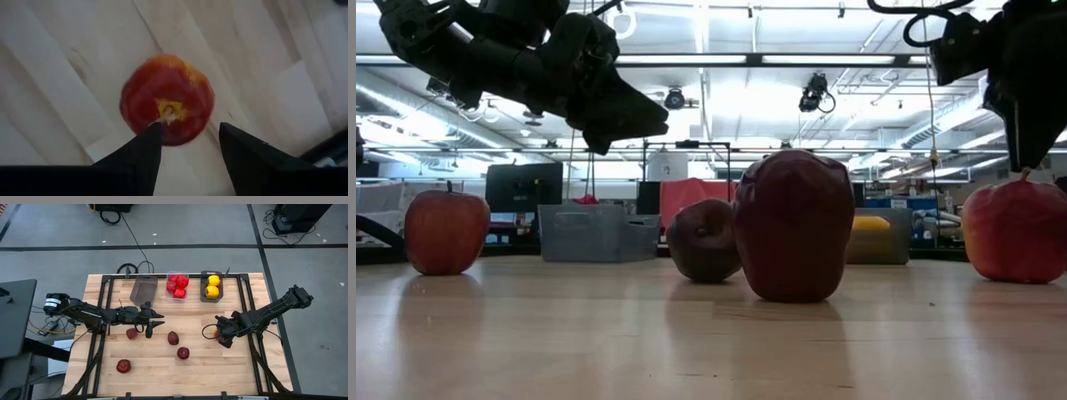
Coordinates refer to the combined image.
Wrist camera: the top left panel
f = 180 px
How far back from the lens is the red-yellow apple at <166, 98>? (Unit: cm) Return JSON.
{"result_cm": 12.2}

In the gripper's own frame, what is the left/right and up/down move toward the red-yellow apple at <166, 98>? (Unit: cm) Return JSON. Positive means right and down.
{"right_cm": -1.7, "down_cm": -1.4}

